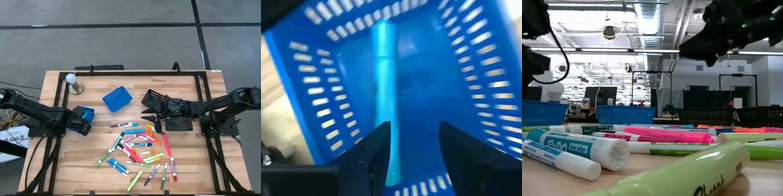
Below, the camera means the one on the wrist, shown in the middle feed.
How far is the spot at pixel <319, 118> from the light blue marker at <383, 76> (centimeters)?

That's roughly 5.2 centimeters.

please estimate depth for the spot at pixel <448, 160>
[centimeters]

I'd estimate 9.0 centimeters.

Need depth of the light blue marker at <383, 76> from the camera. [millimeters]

About 130 millimeters from the camera.

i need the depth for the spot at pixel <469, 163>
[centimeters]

Approximately 6.8 centimeters.

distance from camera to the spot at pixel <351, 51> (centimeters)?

The camera is 14.5 centimeters from the spot at pixel <351, 51>.

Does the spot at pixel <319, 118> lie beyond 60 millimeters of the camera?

yes

